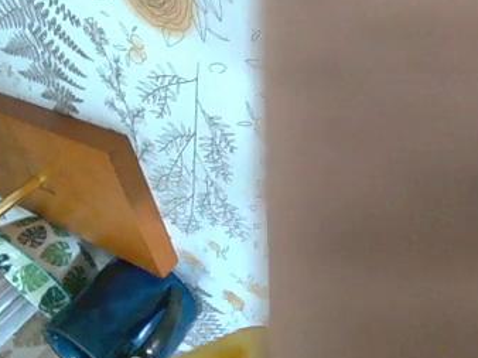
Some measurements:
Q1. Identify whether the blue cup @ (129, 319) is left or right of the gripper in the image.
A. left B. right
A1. A

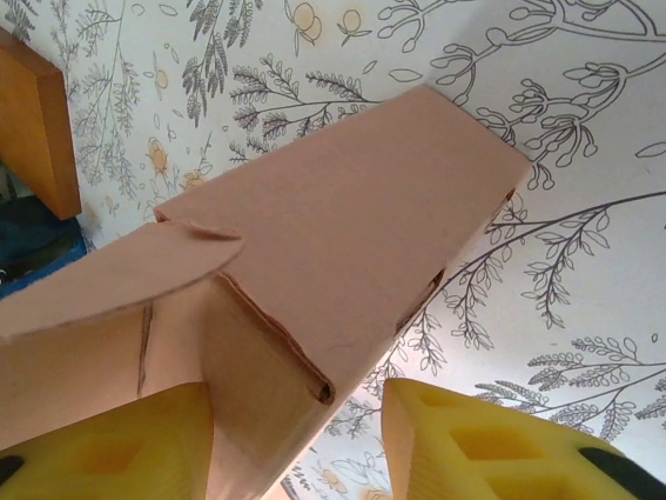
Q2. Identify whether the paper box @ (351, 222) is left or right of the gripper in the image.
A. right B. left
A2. A

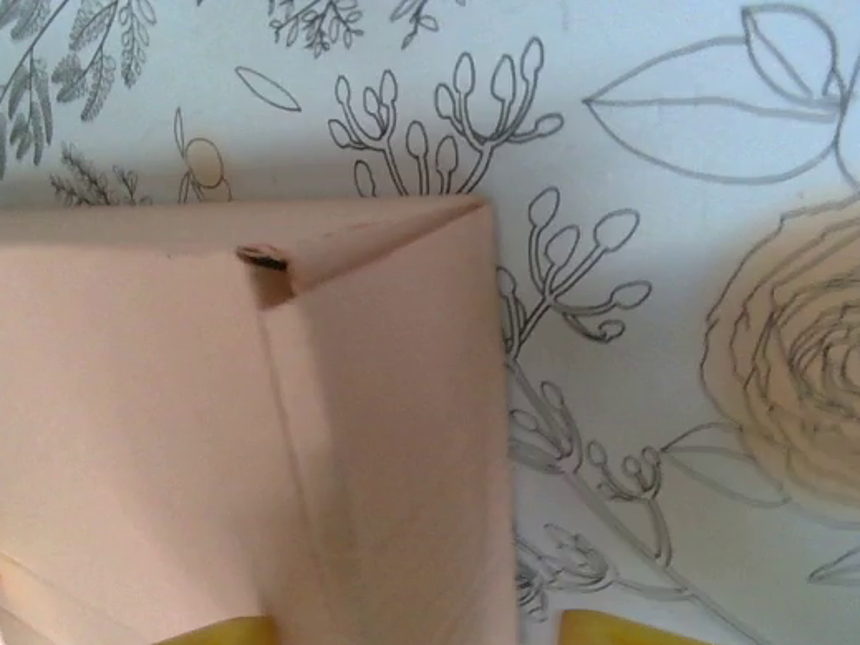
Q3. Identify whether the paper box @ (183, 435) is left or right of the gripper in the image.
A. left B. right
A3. A

